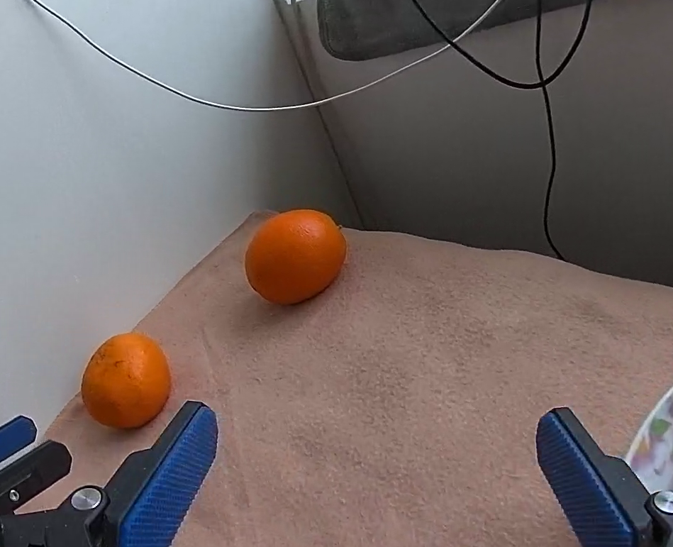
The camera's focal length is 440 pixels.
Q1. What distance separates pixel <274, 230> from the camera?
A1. 30.5 centimetres

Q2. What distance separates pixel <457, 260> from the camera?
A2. 29.3 centimetres

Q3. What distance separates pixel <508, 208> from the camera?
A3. 41.2 centimetres

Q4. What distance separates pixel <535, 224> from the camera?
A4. 40.1 centimetres

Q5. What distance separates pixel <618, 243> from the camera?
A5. 35.0 centimetres

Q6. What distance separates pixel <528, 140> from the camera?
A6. 34.9 centimetres

